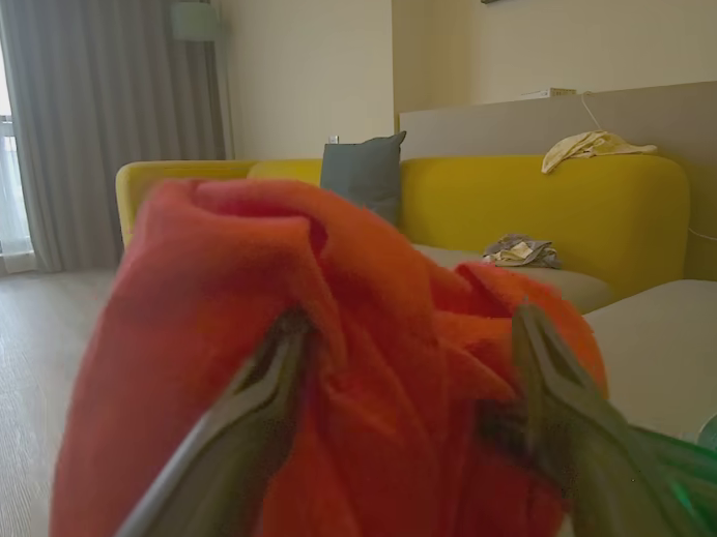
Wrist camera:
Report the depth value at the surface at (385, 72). Roughly 2.32 metres.
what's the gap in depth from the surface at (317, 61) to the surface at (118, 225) Just about 0.60 metres.
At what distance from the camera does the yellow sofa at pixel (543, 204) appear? The camera is 1.47 metres from the yellow sofa at pixel (543, 204).
